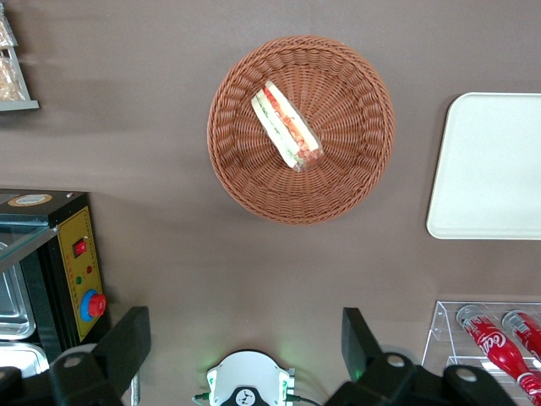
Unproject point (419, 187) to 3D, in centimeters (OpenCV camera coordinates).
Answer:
(26.9, -3.7, 59.9)

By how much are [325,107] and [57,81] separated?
0.440 meters

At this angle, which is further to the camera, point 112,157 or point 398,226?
point 398,226

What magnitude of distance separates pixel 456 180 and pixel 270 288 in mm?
410

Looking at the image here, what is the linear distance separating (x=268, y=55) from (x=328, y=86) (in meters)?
0.112

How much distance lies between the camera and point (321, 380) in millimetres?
767

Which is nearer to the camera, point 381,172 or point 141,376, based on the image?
point 381,172

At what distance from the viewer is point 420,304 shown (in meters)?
0.690

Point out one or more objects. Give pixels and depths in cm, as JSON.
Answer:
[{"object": "black control box", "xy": [80, 271], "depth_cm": 58.1}]

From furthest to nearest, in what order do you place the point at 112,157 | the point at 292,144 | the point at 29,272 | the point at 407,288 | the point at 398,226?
the point at 407,288, the point at 398,226, the point at 112,157, the point at 29,272, the point at 292,144

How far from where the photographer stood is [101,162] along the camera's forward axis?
584mm

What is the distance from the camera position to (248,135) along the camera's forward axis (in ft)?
1.822

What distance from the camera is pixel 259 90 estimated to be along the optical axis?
530mm

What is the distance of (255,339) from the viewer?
72.5 cm

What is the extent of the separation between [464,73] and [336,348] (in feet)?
1.952

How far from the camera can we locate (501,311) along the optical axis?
0.685m

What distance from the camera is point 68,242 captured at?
0.541m

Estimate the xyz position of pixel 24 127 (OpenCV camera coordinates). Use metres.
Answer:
(-0.429, -0.138, 0.562)
